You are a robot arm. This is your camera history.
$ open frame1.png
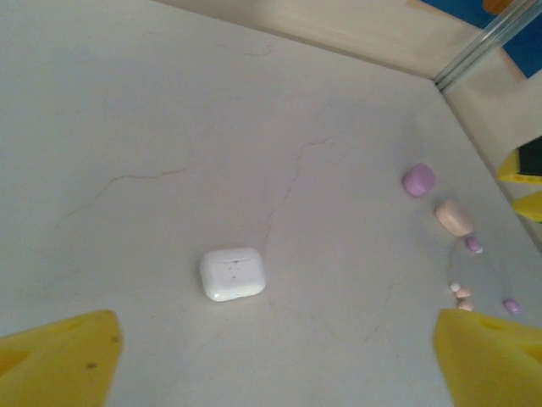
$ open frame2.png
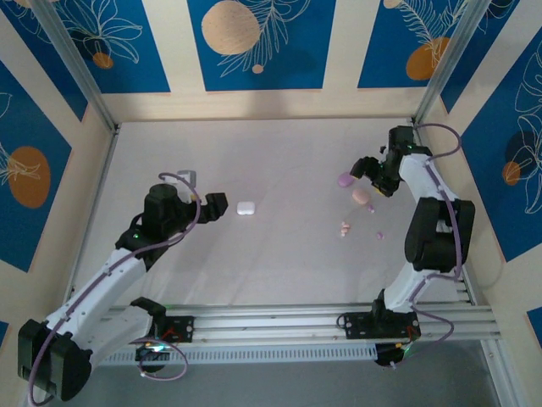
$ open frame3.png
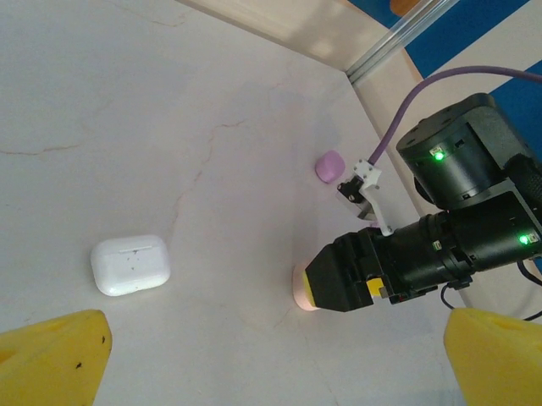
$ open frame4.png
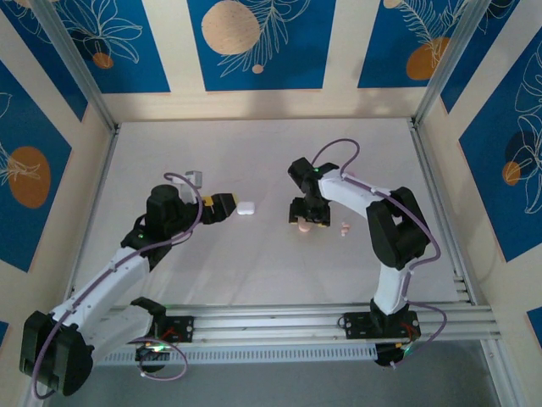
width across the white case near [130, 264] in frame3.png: 5.8 cm.
